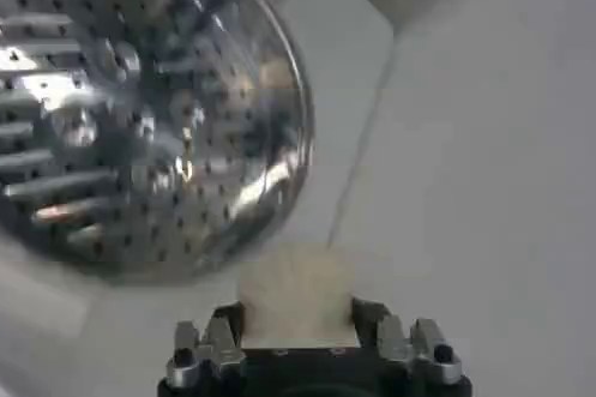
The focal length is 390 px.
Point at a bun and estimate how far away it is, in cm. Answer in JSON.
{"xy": [295, 300], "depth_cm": 19.3}
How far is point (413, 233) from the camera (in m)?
0.50
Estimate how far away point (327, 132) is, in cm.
67.2
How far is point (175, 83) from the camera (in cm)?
37.7
